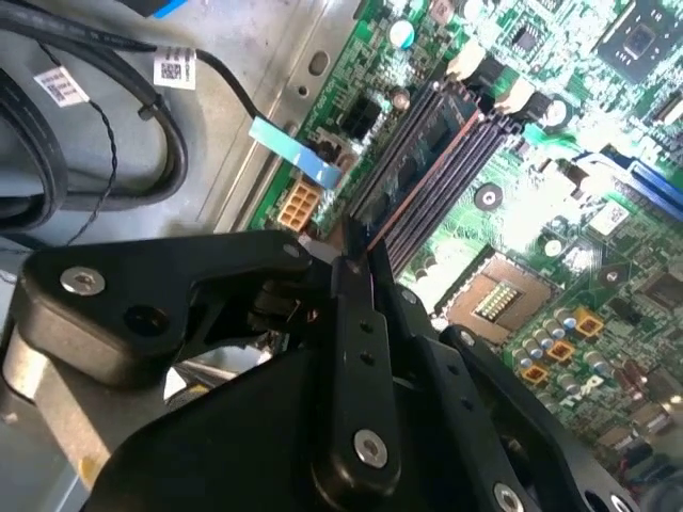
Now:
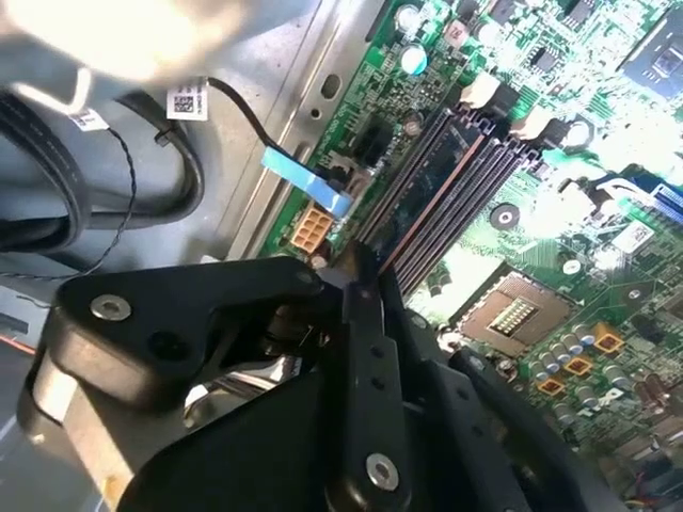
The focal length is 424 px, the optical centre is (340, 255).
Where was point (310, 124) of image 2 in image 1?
[296, 102]
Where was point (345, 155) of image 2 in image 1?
[332, 132]
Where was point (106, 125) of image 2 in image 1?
[86, 97]
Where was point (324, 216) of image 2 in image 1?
[312, 191]
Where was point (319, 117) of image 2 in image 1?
[306, 95]
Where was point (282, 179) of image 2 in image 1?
[268, 157]
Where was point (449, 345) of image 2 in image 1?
hidden
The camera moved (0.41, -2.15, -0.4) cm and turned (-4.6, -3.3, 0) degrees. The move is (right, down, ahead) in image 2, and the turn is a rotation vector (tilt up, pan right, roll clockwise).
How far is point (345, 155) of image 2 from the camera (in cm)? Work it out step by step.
In image 1: (332, 132)
Lens distortion: small
Corrected for the turn = (332, 132) rotated by (4.6, 3.3, 0) degrees = (357, 94)
Shift in y = 94 - 155 = -61 px
Pixels from centre = 94 - 255 = -161 px
Depth = (focal length * move down - pixels from centre * move ahead) / shift = (424 * (-2.15) - (-161) * (-0.4)) / (-61) = (-911.6 - 64.4) / (-61) = -976 / (-61) = 16.0 cm
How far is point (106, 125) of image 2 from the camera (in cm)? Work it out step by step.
In image 1: (86, 97)
Lens distortion: small
Corrected for the turn = (86, 97) rotated by (4.6, 3.3, 0) degrees = (110, 63)
Shift in y = 63 - 125 = -62 px
Pixels from centre = 63 - 255 = -192 px
Depth = (focal length * move down - pixels from centre * move ahead) / shift = (424 * (-2.15) - (-192) * (-0.4)) / (-62) = (-911.6 - 76.8) / (-62) = -988.4 / (-62) = 15.9 cm
